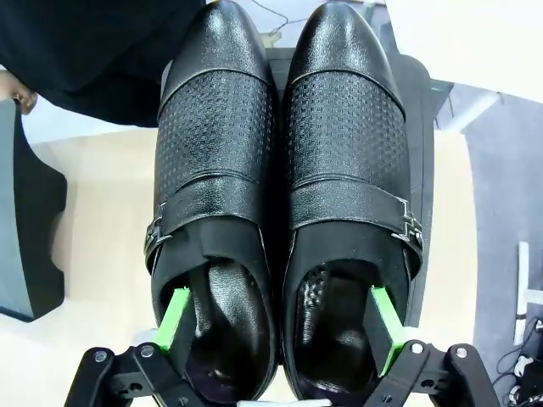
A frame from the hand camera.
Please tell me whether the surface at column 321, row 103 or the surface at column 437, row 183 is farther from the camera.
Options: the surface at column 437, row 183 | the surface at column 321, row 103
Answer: the surface at column 437, row 183
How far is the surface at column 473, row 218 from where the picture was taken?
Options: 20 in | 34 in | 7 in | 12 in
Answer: 12 in
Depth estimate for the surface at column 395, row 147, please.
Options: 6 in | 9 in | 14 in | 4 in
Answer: 6 in
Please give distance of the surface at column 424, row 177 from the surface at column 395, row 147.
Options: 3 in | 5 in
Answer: 3 in
